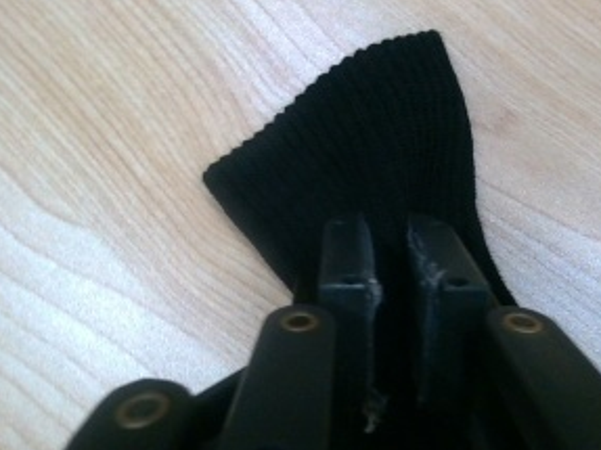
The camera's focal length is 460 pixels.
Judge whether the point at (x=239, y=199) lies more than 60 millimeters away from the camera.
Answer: yes
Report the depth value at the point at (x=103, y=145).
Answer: 124 millimeters
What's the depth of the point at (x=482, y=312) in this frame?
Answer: 70 millimeters
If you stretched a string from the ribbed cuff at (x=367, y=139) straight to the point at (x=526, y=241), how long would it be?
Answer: 50 millimeters
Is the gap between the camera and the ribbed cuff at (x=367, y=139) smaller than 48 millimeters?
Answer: no
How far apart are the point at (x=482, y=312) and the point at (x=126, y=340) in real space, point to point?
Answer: 85 millimeters
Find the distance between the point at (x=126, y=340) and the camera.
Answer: 114 millimeters
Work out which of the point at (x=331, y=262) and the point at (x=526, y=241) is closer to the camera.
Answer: the point at (x=331, y=262)
